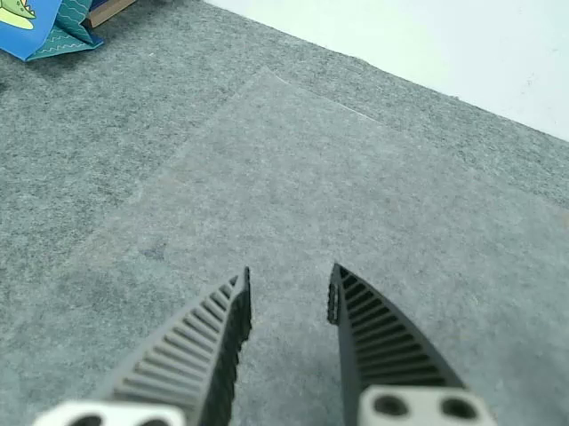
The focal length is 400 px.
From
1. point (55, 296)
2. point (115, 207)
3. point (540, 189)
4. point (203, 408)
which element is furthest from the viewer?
point (540, 189)

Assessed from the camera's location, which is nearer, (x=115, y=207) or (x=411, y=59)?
(x=115, y=207)

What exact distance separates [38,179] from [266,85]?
7.85 inches

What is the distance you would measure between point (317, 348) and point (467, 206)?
174 mm

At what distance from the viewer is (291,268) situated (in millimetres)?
263

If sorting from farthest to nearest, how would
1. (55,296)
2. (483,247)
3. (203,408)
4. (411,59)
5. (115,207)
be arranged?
(411,59), (483,247), (115,207), (55,296), (203,408)

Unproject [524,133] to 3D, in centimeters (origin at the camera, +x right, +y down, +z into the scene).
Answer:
(23.1, -7.8, 38.4)

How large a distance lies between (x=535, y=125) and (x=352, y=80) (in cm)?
18.4

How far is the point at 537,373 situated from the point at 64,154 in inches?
13.59

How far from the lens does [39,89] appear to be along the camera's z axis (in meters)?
0.316

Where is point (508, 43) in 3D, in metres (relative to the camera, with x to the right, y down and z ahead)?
(0.210, -0.159, 0.374)

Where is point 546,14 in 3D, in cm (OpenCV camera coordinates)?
(23.2, -17.7, 35.2)

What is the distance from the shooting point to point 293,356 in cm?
23.2

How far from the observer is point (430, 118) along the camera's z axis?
0.375 meters

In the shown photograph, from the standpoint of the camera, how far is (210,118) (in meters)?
0.330

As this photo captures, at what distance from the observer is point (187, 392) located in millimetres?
80

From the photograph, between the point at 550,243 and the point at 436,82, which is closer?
the point at 550,243

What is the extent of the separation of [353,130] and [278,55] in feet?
0.377

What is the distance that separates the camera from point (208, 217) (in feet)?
0.902

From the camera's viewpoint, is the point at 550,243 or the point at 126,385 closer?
the point at 126,385

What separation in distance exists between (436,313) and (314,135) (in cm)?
16.9

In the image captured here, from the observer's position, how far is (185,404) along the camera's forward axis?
7.8 centimetres

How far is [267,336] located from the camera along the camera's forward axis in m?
0.235
